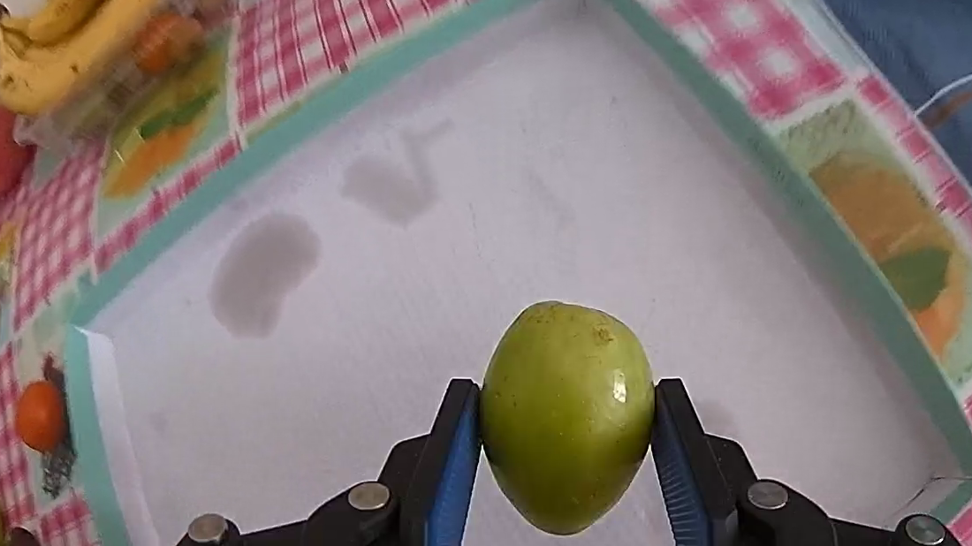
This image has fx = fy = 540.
How wide is the green fruit at column 565, row 399, so I know how far to open the claw?
Answer:
about 34 millimetres
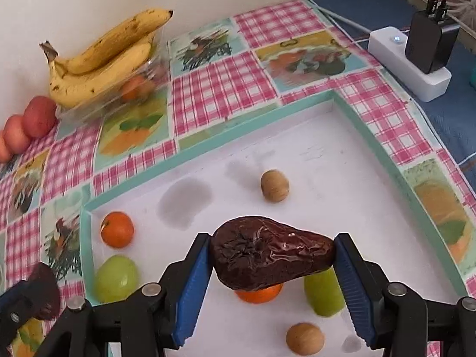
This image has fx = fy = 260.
How wide is the small tan round nut at column 273, row 181, so I know how far to open the claw?
Answer:
about 23 millimetres
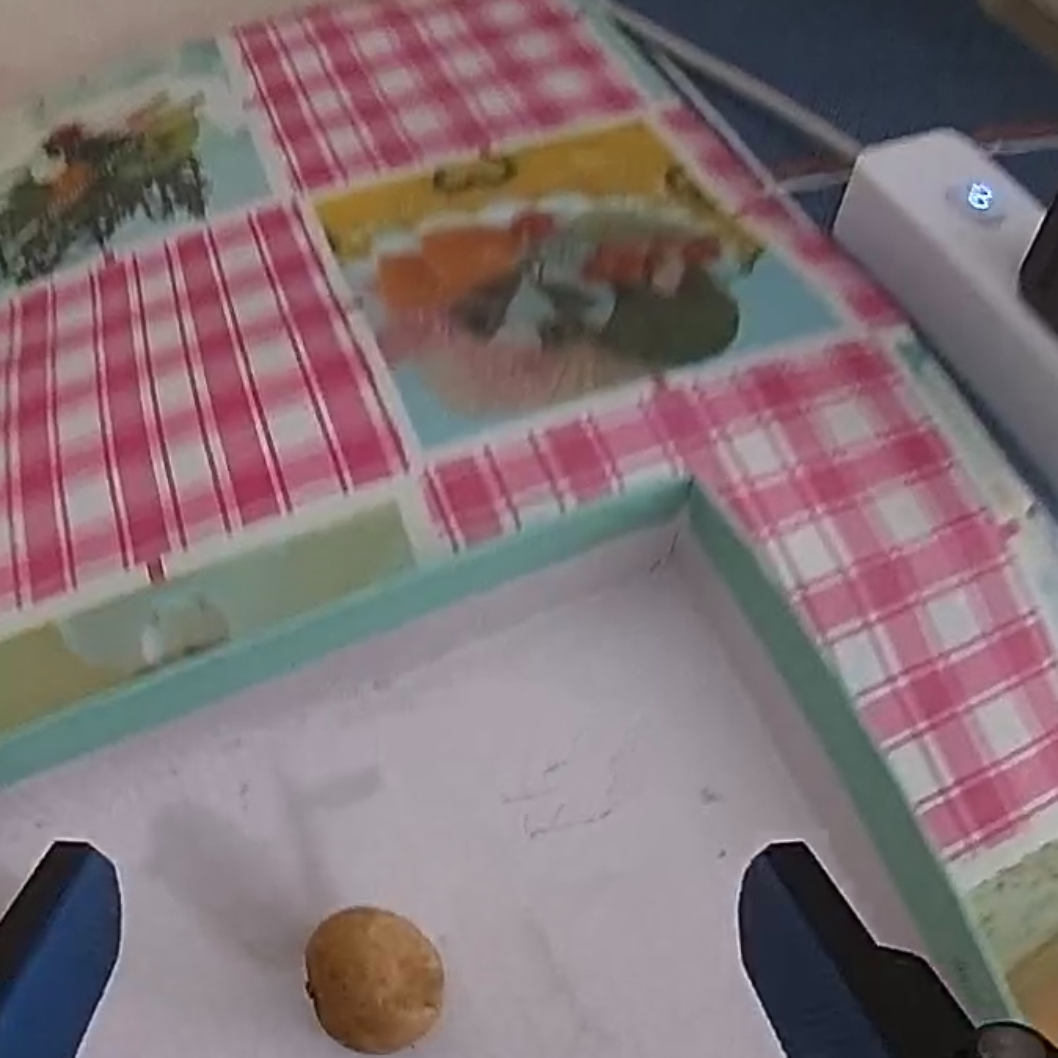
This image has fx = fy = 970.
How wide is the small brown kiwi at column 369, row 964, so I know how far to open the claw?
Answer:
about 23 millimetres
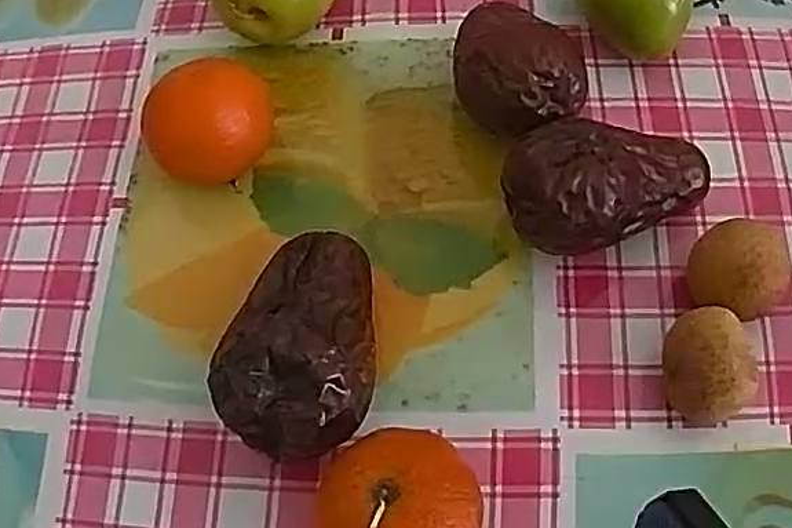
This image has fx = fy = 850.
How wide is the dark brown fruit at column 294, row 363, so I know how far to open the claw?
Answer:
about 35 millimetres
